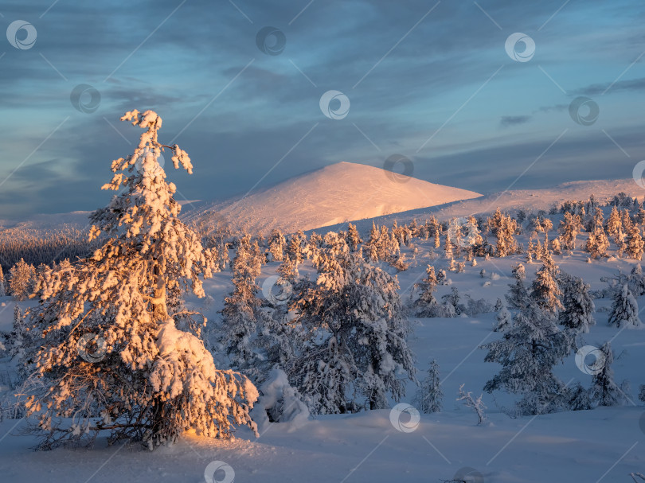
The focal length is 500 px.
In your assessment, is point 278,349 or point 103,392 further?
point 278,349

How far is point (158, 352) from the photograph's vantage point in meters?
9.51

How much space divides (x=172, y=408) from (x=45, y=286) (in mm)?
3302

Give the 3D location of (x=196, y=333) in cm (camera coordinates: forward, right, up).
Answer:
(1142, -288, -210)

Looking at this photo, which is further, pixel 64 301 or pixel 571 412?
pixel 571 412

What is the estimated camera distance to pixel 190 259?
31.6 ft

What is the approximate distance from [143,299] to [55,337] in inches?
74.6

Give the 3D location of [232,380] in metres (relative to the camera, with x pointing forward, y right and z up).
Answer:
(10.18, -1.84, -2.83)

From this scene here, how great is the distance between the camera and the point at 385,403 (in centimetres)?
1769

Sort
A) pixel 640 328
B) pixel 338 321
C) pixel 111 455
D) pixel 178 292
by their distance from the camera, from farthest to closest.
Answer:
pixel 640 328 → pixel 338 321 → pixel 178 292 → pixel 111 455

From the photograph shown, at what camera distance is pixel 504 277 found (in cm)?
7762

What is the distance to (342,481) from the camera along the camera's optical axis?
781 cm

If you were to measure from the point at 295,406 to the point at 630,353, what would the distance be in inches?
1068

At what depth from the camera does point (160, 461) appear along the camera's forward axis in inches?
356

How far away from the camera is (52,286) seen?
9312mm

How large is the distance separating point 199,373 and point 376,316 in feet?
29.1

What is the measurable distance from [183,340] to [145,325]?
885mm

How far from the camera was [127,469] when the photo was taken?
8656 millimetres

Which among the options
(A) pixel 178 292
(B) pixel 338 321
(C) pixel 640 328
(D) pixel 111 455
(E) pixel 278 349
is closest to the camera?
(D) pixel 111 455

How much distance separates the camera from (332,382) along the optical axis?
55.4ft

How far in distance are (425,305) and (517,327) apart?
3703 cm

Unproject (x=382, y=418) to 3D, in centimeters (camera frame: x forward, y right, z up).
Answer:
(1158, 139, -408)
